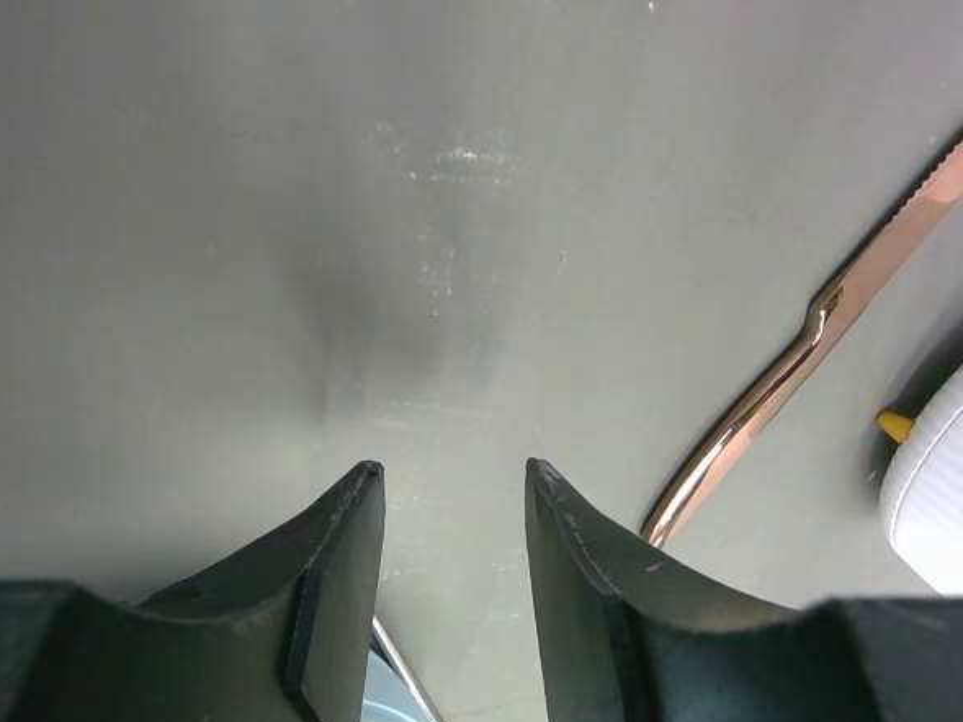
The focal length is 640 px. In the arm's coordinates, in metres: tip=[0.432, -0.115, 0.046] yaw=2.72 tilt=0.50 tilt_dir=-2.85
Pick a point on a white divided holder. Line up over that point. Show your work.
White divided holder: pixel (921, 497)
Where the gripper would land: (414, 417)
Offset right in the picture ≈ 0.189 m
Offset up in the picture ≈ -0.067 m
Picture right, in the arm's axes = (cos(yaw), sin(yaw)) = (cos(2.72), sin(2.72)) = (-0.912, 0.409)
Picture up, in the arm's axes = (-sin(yaw), cos(yaw)) = (-0.409, -0.912)
Move = offset right × picture right + offset up × picture up = 0.189 × (-0.912, 0.409) + (-0.067) × (-0.409, -0.912) = (-0.145, 0.138) m
Goal = tip + move = (0.432, -0.115) + (-0.145, 0.138) = (0.287, 0.023) m
Distance to move = √((-0.145)² + 0.138²) = 0.200 m
Already lined up (within 0.02 m)? 0.200 ≥ 0.02, so no
